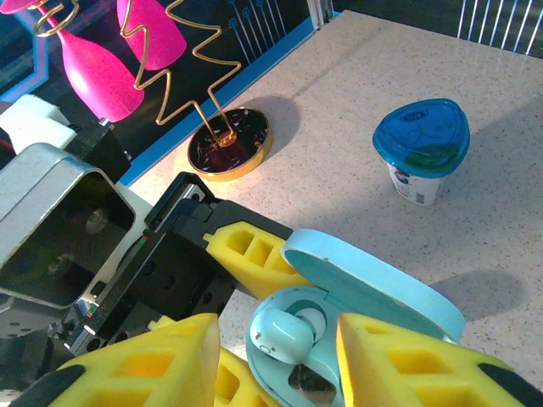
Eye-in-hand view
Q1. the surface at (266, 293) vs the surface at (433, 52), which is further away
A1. surface at (433, 52)

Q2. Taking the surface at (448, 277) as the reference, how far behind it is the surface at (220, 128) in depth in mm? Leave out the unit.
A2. 229

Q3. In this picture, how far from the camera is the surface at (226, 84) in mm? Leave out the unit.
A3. 715

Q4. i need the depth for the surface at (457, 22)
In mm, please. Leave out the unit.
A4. 546

